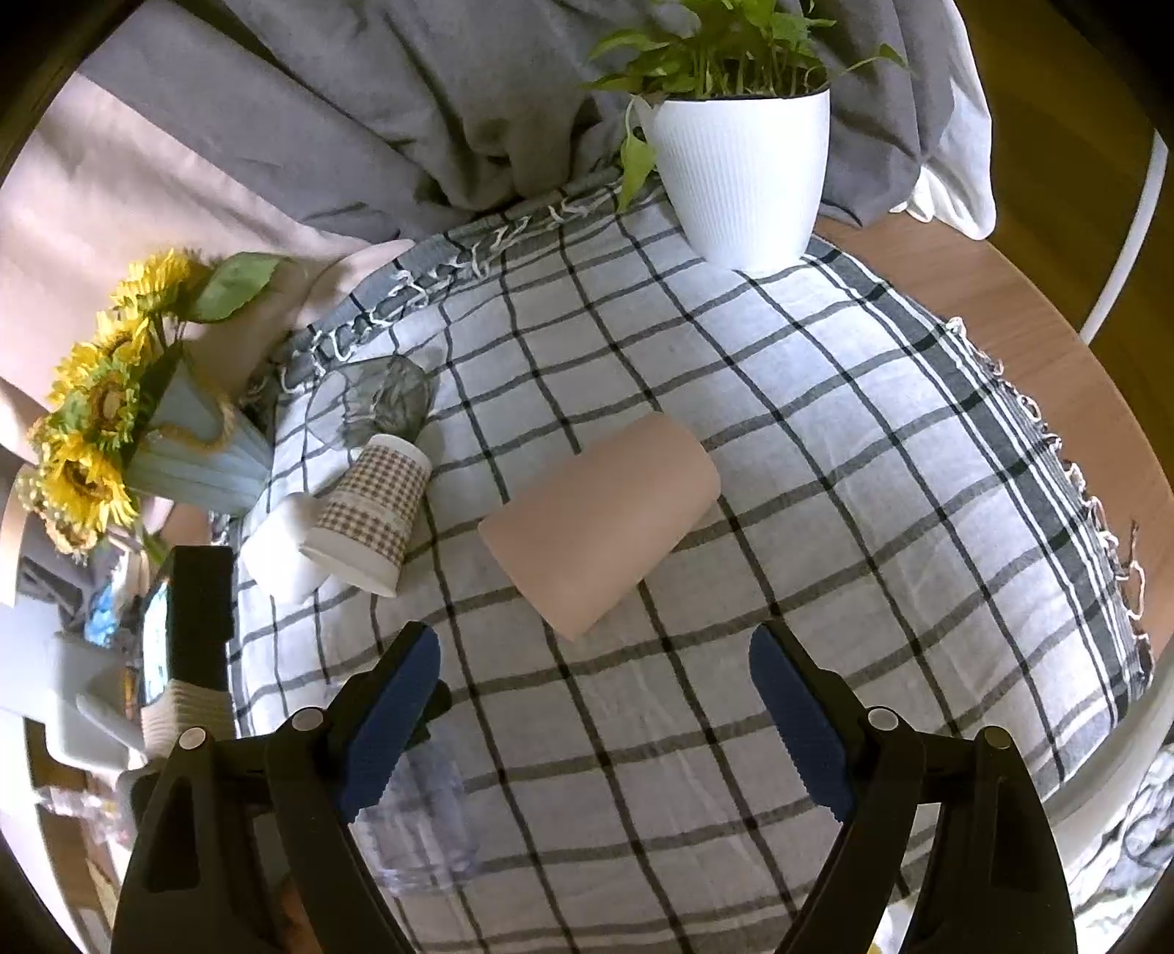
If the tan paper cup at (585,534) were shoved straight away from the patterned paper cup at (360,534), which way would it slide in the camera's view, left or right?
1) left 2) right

2

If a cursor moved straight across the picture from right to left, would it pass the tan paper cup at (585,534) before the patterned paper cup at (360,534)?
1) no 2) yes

2

